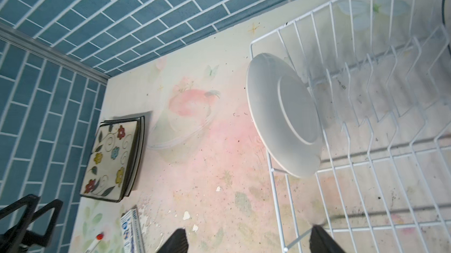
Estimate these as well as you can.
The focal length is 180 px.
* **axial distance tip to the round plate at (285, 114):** 15.2 centimetres
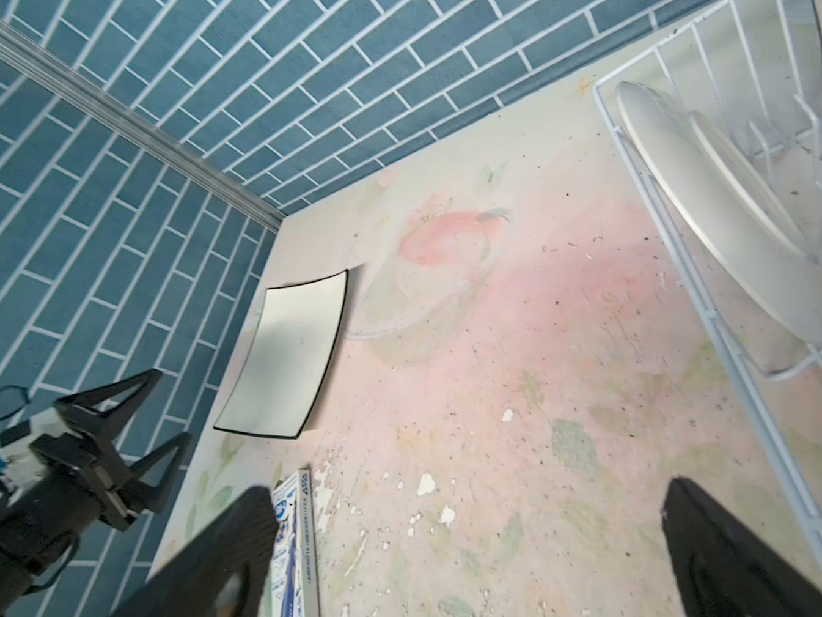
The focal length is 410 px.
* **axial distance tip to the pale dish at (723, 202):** 13.2 centimetres
